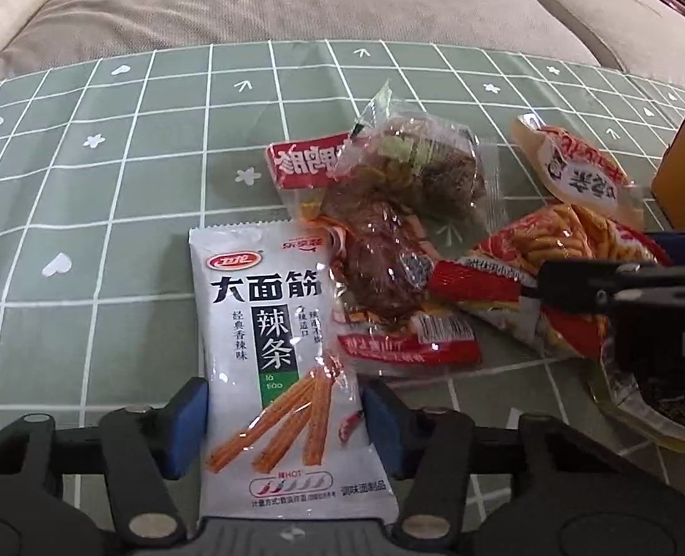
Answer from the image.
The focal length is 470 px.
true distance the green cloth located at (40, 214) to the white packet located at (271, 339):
6.0 in
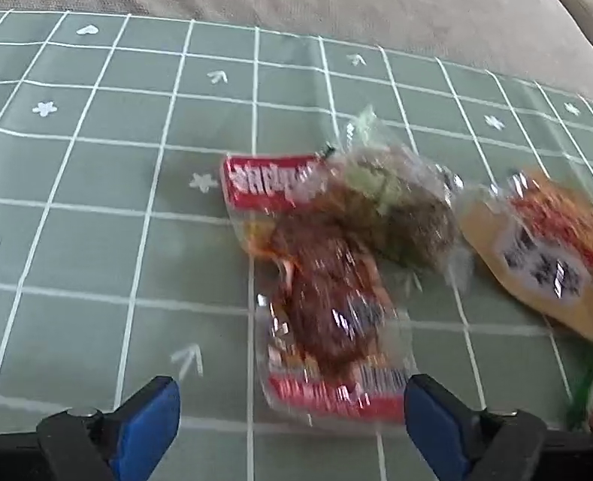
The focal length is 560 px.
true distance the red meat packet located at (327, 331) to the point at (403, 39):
13.2 in
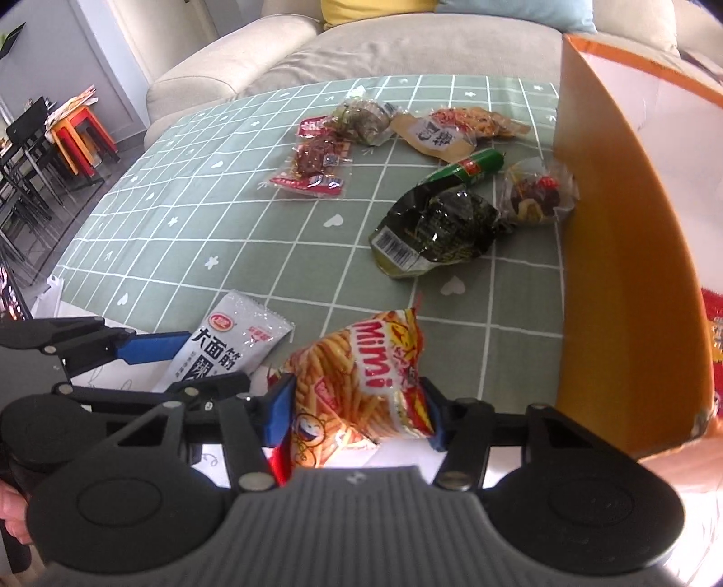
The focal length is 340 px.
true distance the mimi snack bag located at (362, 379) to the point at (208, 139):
18.4 in
